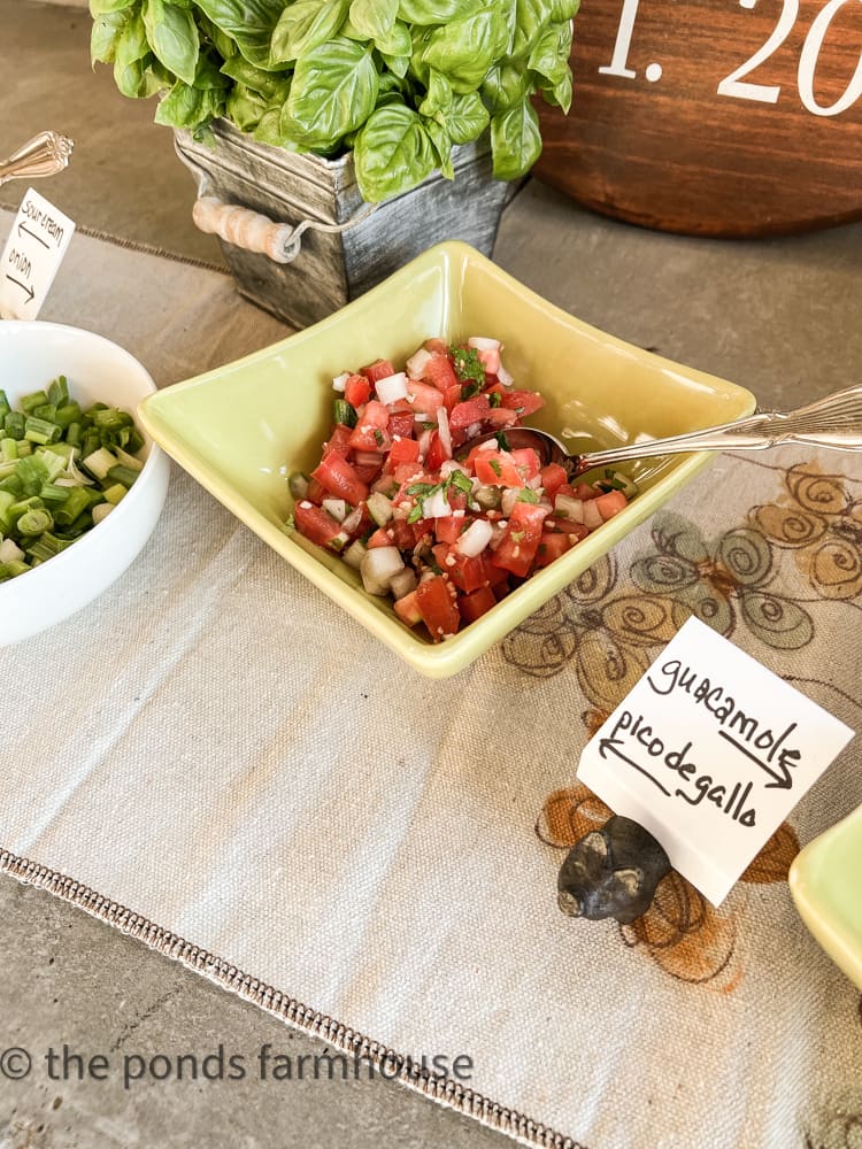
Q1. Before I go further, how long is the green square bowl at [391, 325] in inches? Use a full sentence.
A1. The overall length of the green square bowl at [391, 325] works out to 8.1 inches.

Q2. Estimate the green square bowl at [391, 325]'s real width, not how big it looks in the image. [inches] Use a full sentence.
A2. The real-world width of the green square bowl at [391, 325] is close to 5.6 inches.

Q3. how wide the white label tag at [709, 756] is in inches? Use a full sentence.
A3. The width across the white label tag at [709, 756] works out to 2.2 inches.

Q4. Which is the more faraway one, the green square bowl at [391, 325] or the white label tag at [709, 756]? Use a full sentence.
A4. Between the green square bowl at [391, 325] and the white label tag at [709, 756], the object deeper in the scene is the green square bowl.

